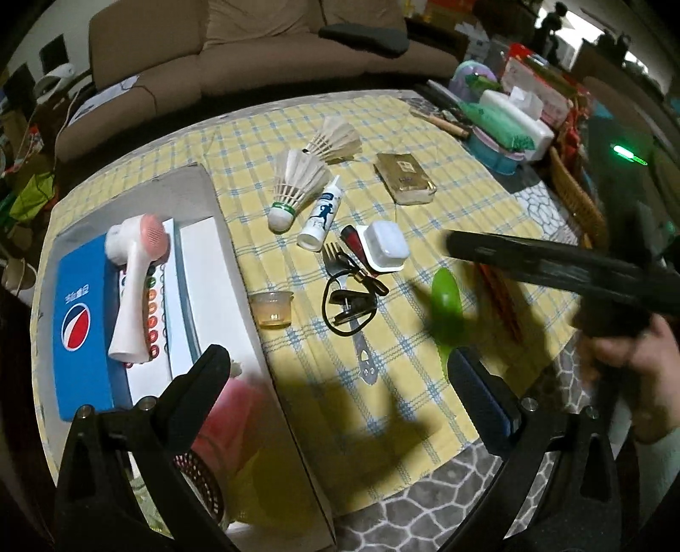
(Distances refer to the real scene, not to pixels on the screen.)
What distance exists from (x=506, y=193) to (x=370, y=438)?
1.260 ft

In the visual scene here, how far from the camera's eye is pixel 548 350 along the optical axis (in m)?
0.21

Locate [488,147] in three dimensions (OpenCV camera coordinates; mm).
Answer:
(255, -215, 352)

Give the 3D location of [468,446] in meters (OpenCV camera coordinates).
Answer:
(0.112, 0.148, 0.168)

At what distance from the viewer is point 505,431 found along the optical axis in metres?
0.06

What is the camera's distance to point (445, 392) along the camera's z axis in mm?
192

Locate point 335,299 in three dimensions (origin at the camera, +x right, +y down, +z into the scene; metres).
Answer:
(-0.002, 0.022, 0.222)

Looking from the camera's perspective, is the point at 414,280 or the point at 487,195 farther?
the point at 487,195

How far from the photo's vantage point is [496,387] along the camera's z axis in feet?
0.24

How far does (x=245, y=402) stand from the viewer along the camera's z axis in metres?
0.17

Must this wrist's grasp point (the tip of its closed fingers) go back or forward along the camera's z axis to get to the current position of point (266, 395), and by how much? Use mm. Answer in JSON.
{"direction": "forward", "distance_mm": 44}

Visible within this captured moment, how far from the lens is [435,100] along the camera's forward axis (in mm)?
475

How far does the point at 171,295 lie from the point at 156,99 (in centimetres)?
80.5

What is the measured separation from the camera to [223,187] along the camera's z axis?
279 millimetres

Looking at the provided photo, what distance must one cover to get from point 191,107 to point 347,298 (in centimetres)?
85.8

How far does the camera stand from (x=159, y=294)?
179mm

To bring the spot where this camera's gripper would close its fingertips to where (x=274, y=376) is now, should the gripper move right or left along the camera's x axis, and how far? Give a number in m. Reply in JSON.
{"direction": "left", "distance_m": 0.049}

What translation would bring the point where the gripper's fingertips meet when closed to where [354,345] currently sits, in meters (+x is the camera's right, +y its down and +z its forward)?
(0.014, 0.023, 0.079)

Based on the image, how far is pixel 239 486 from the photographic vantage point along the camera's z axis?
12.8 centimetres

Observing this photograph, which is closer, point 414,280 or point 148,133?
point 414,280

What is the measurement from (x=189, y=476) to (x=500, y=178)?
52.8 centimetres

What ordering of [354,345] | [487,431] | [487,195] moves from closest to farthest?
[487,431]
[354,345]
[487,195]

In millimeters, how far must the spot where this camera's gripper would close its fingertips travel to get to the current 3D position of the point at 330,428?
92

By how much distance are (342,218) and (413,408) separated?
0.20 meters

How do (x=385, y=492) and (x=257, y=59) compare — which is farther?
(x=257, y=59)

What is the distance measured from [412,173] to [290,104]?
0.29 metres

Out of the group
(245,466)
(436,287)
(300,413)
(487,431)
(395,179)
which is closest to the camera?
(487,431)
